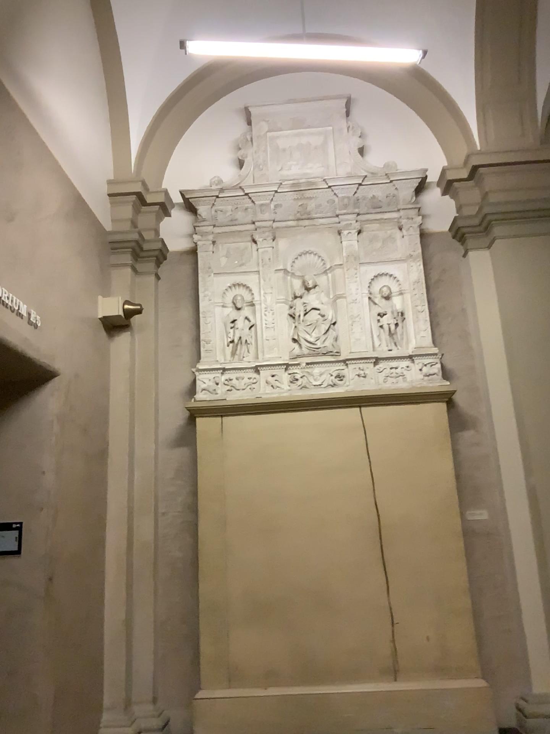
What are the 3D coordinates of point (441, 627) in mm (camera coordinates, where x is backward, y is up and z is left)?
(-4703, -2066, -1287)

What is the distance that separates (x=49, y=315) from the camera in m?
4.09

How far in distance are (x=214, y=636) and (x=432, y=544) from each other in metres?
1.87

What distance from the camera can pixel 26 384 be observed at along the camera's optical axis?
4.08 metres

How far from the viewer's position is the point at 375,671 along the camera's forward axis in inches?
183

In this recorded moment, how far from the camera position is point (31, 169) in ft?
12.7

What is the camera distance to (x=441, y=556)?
4.84 metres

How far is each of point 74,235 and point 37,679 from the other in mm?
3013

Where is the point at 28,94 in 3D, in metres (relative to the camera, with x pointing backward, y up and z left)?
(-3.91, 1.69, 1.57)

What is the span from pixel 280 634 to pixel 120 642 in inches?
49.2

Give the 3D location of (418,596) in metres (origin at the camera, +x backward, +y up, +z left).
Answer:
(-4.77, -1.85, -1.13)

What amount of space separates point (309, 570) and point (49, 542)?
2.02 metres

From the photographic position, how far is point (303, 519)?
498 cm

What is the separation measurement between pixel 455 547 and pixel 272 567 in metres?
1.47

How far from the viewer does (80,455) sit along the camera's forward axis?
172 inches

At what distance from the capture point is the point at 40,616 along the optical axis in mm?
3812

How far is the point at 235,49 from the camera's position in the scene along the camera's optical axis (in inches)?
151
